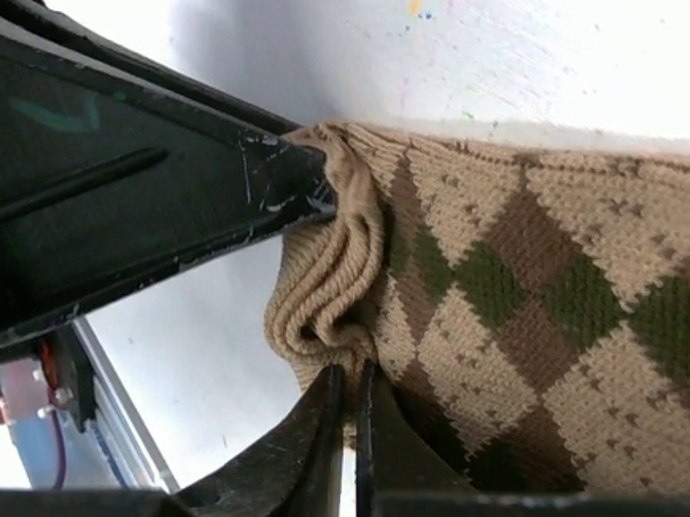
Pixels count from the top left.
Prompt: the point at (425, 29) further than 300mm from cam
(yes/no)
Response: no

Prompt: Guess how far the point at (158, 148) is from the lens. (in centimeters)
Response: 12.7cm

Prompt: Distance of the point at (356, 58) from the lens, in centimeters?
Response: 13.8cm

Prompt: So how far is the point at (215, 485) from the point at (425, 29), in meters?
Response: 0.089m

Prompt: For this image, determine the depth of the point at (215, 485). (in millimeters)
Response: 78mm

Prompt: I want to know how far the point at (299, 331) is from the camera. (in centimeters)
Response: 14.4cm

